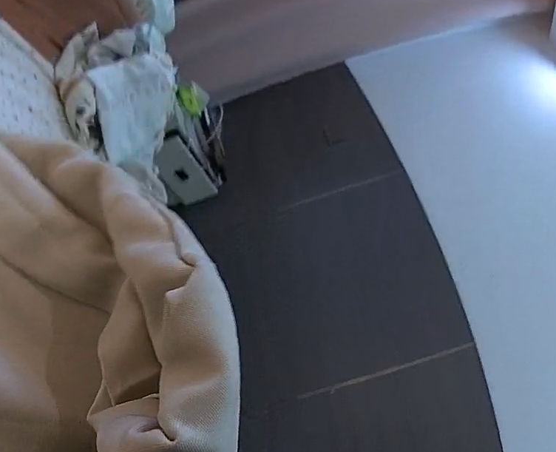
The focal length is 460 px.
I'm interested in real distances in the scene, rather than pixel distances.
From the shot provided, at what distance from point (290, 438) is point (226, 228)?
0.86 m

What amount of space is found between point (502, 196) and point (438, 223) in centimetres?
32.3

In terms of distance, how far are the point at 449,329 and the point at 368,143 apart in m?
0.82

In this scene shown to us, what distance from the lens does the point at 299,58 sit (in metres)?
1.96

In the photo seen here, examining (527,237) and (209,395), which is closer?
(209,395)

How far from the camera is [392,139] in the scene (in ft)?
6.20

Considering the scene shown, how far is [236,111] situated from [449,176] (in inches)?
38.65

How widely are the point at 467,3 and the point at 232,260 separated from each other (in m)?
1.64

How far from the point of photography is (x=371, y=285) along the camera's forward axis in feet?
5.39

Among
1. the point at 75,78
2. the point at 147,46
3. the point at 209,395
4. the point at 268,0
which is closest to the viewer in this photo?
the point at 209,395

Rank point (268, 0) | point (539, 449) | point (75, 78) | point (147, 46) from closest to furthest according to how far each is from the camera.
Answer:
point (75, 78), point (147, 46), point (539, 449), point (268, 0)

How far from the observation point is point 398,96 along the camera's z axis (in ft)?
6.49

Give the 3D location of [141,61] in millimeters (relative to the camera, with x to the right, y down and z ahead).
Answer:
(-259, -346, 862)

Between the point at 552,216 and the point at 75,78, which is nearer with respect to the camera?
the point at 75,78

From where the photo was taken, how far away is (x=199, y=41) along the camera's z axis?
170.2 cm

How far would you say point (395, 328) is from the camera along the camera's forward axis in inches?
61.28

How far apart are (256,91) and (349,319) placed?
3.747 ft

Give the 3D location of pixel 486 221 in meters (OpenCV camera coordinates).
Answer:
(0.829, -0.047, 1.677)

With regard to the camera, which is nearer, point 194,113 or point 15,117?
point 15,117

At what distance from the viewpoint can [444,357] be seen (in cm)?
148.2

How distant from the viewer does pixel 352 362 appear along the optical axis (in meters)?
1.53

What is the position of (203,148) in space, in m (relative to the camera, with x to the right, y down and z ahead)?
(-0.281, -0.308, 1.759)

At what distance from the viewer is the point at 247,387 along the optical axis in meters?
1.55
